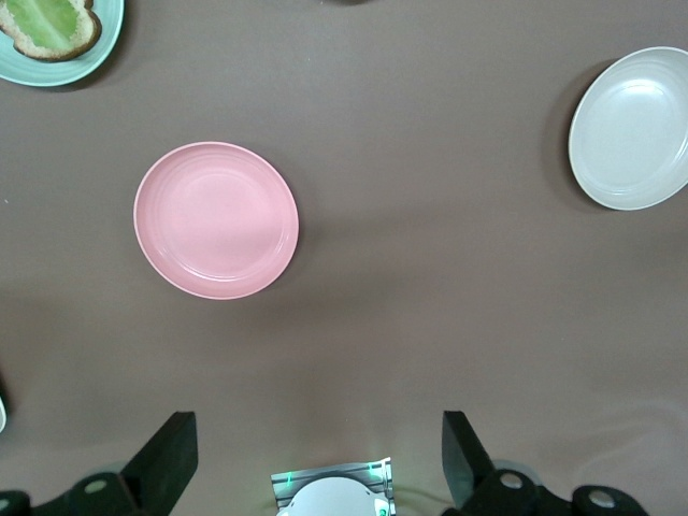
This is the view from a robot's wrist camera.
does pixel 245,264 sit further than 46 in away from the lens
No.
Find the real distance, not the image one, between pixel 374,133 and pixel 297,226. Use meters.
Approx. 0.150 m.
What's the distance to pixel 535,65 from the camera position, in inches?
Approx. 20.0 in.
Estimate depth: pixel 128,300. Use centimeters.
Approx. 55.7 cm.
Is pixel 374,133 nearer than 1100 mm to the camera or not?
Yes.
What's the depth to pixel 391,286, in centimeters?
Approx. 58.3 cm.
